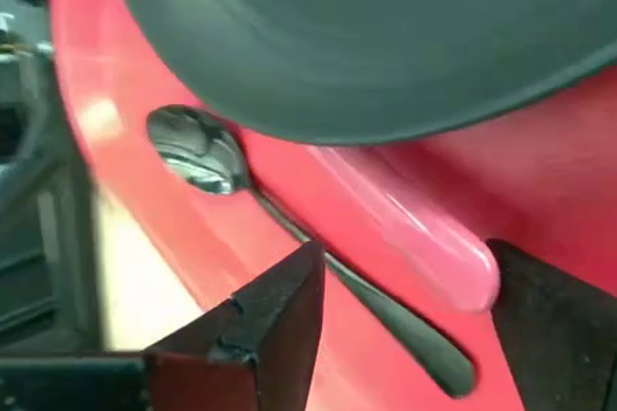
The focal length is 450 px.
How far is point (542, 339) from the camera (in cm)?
7.7
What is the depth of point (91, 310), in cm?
41.1
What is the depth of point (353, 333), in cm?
16.1
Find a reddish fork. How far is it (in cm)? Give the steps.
Position in the image: (402, 230)
Endpoints: (386, 240), (429, 199)
Apparent size = sqrt((429 - 386)**2 + (240 - 199)**2) = 59 px
Physical size ~ 1.6 cm
Depth = focal length * physical size / apparent size = 450 * 1.6 / 59 = 12.2 cm
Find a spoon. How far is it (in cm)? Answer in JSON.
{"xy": [200, 155], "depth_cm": 18.5}
